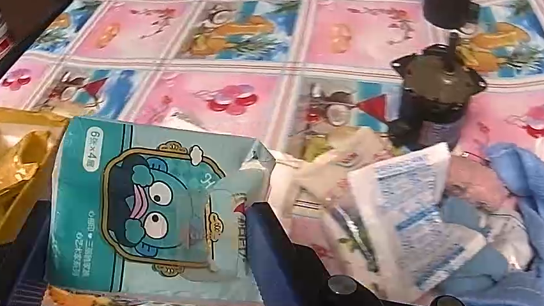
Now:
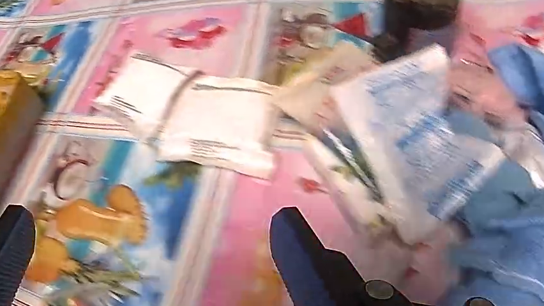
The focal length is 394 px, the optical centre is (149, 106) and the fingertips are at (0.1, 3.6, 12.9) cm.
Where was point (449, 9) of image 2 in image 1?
[459, 107]
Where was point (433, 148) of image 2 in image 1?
[424, 234]
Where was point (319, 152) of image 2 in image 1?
[330, 225]
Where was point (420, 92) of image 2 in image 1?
[420, 185]
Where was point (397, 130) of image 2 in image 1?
[397, 215]
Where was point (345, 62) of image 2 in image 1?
[362, 147]
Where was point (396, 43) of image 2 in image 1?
[409, 130]
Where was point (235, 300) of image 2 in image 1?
out of view
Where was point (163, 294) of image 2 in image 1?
out of view
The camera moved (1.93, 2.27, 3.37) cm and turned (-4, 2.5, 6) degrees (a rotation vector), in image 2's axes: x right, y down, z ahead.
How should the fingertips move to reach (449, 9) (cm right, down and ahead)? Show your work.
In image 1: (459, 107)
Lens distortion: too large to triangulate
Depth by eye ≈ 18.0 cm
Right of the camera ≈ 18.0 cm
Down from the camera ≈ -5.8 cm
From the fingertips = (right, down, depth) − fingertips = (18.0, -5.8, 18.0) − (0.1, 3.6, 12.9) = (17.9, -9.4, 5.1) cm
Would the fingertips close on that exact spot? no
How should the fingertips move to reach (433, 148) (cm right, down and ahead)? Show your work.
In image 1: (424, 234)
Lens distortion: too large to triangulate
Depth by eye ≈ 14.2 cm
Right of the camera ≈ 12.7 cm
Down from the camera ≈ 1.9 cm
From the fingertips = (right, down, depth) − fingertips = (12.7, 1.9, 14.2) − (0.1, 3.6, 12.9) = (12.6, -1.7, 1.3) cm
Would the fingertips close on that exact spot? no
